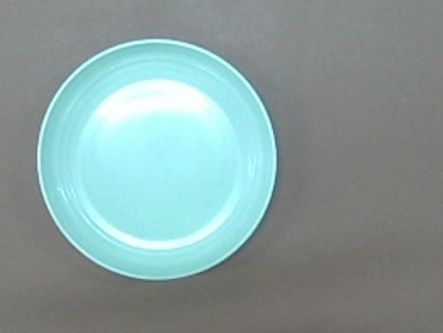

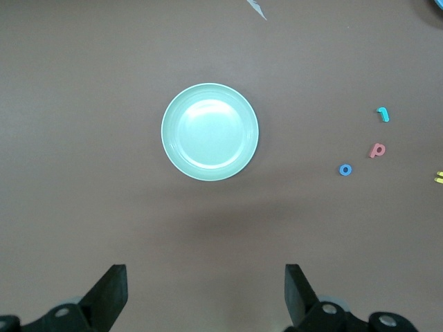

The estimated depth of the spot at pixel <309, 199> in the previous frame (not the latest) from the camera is 58 cm.
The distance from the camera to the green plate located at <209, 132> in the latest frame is 56 cm.
